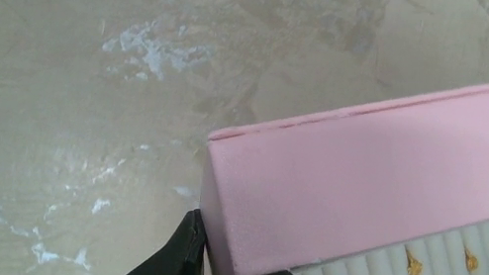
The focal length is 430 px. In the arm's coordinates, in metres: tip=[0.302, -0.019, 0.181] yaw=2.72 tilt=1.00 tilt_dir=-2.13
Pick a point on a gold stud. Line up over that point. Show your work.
Gold stud: pixel (415, 265)
Where the gripper would land: (225, 222)
Offset right in the image ≈ 0.143 m
Offset up in the image ≈ -0.030 m
Image right, in the arm's axes = (cos(yaw), sin(yaw)) = (cos(2.72), sin(2.72)) = (-0.912, 0.409)
Image up, in the arm's axes = (-sin(yaw), cos(yaw)) = (-0.409, -0.912)
Move = offset right · image right + offset up · image up = 0.143 · (-0.912, 0.409) + (-0.030) · (-0.409, -0.912) = (-0.118, 0.086) m
New position = tip + move = (0.302, -0.019) + (-0.118, 0.086) = (0.184, 0.067) m
Length of the move = √((-0.118)² + 0.086²) = 0.146 m
Already lined up (within 0.02 m)? 0.146 ≥ 0.02, so no
